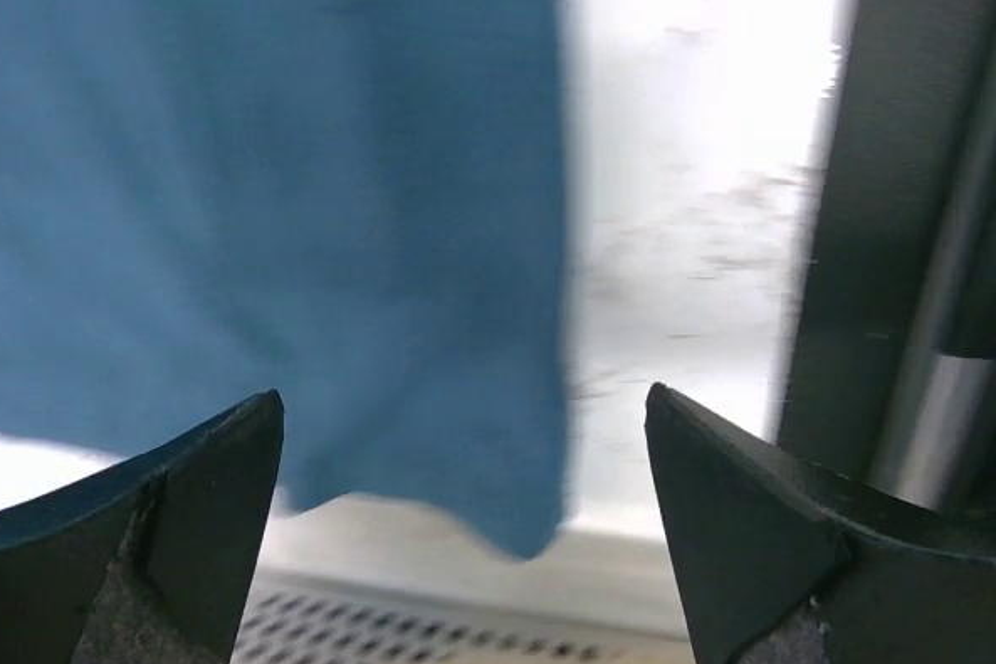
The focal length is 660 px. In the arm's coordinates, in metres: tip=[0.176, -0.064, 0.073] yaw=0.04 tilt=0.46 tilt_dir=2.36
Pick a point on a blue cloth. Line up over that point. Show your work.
Blue cloth: at (241, 155)
Where the gripper would land: (527, 282)
Gap right in the image ≈ -0.090 m
Gap up in the image ≈ 0.033 m
Image right, in the arm's axes = (cos(yaw), sin(yaw)) = (cos(0.04), sin(0.04)) = (0.999, 0.040)
Image up, in the arm's axes = (-sin(yaw), cos(yaw)) = (-0.040, 0.999)
Move = gap right × image right + gap up × image up = -0.090 × (0.999, 0.040) + 0.033 × (-0.040, 0.999) = (-0.091, 0.029) m
Target = tip + move = (0.176, -0.064) + (-0.091, 0.029) = (0.085, -0.035) m
Length of the move = √((-0.091)² + 0.029²) = 0.096 m
Already lined up (within 0.02 m)? 0.096 ≥ 0.02, so no
